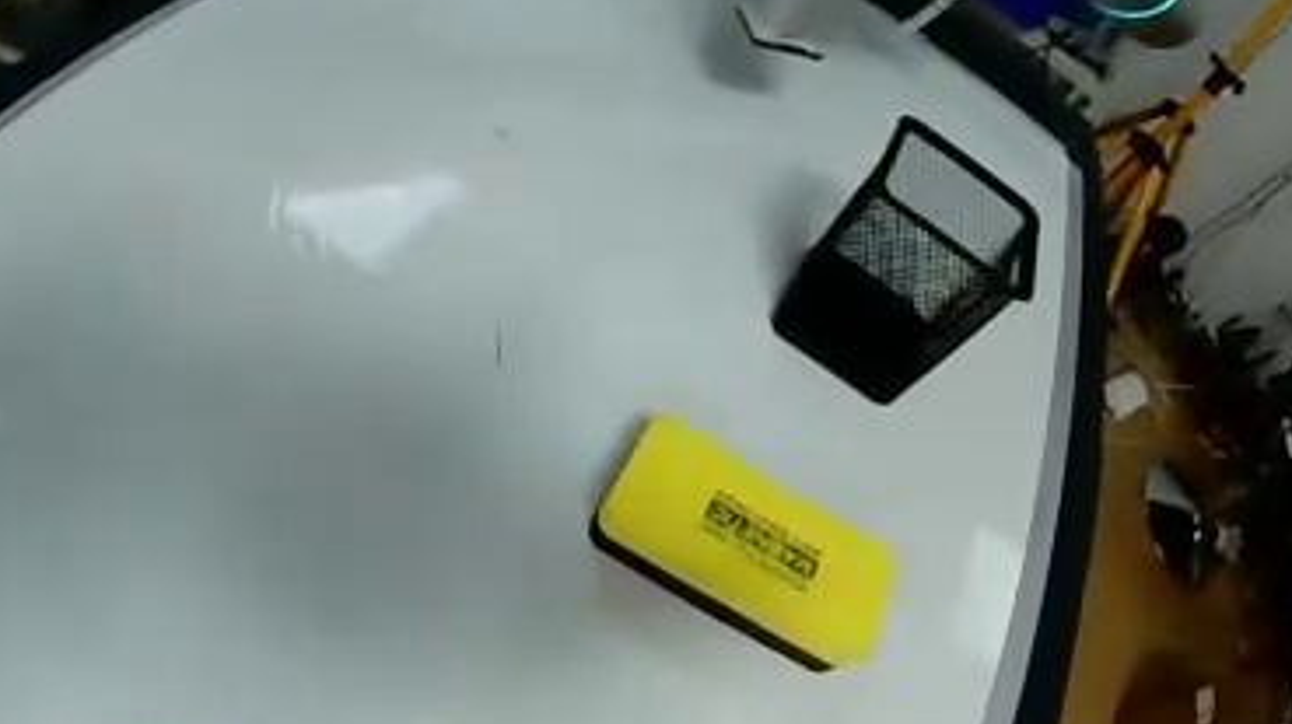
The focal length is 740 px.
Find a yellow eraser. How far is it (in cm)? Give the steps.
Pixel: (698, 519)
Endpoints: (622, 473), (880, 628)
Size in the image = √((880 - 622)² + (628 - 473)²) = 301 px
Actual size ≈ 11.5 cm
Distance from the camera = focal length × actual size / size in the image = 740 × 11.5 / 301 = 28.3 cm
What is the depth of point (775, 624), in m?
0.257
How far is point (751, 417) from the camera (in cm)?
31.1
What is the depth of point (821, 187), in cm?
40.3
